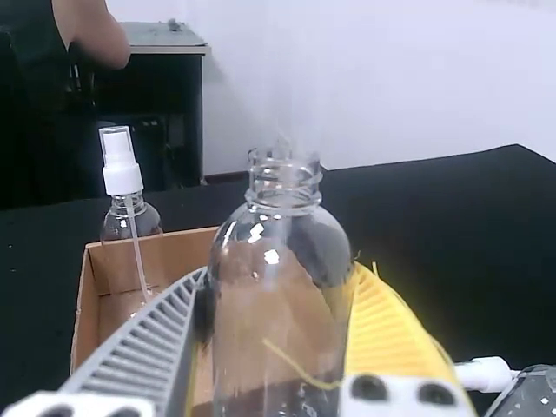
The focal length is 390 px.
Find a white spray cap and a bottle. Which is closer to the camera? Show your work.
White spray cap: pixel (120, 171), depth ≈ 23.6 cm
Bottle: pixel (281, 267), depth ≈ 10.0 cm
Compare the depths: 10.0 < 23.6
Closer to the camera: bottle
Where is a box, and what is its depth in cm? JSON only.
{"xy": [186, 248], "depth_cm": 32.0}
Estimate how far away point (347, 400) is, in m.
0.072
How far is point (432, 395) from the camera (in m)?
0.075
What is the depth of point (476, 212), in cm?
52.3
